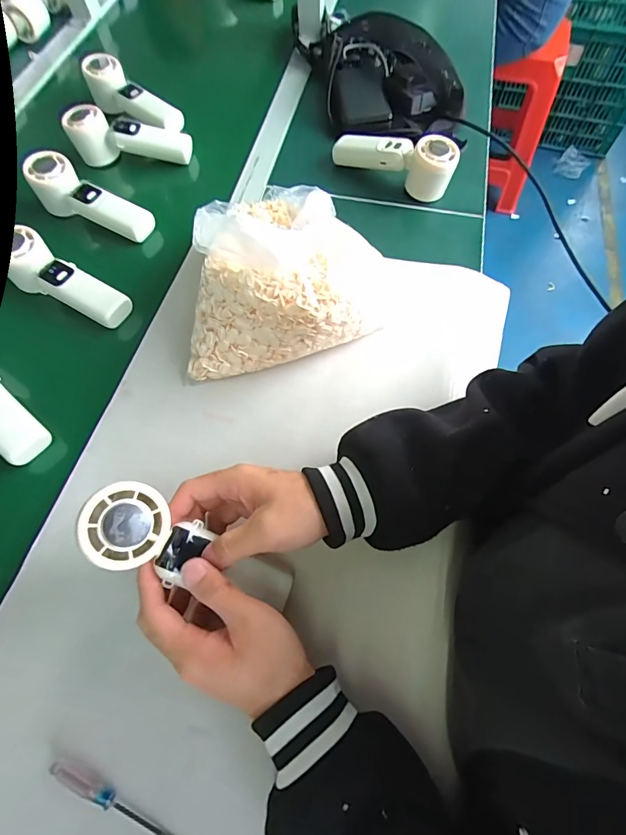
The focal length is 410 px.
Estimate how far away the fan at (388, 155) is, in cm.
54.7
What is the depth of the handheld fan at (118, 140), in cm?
58.1
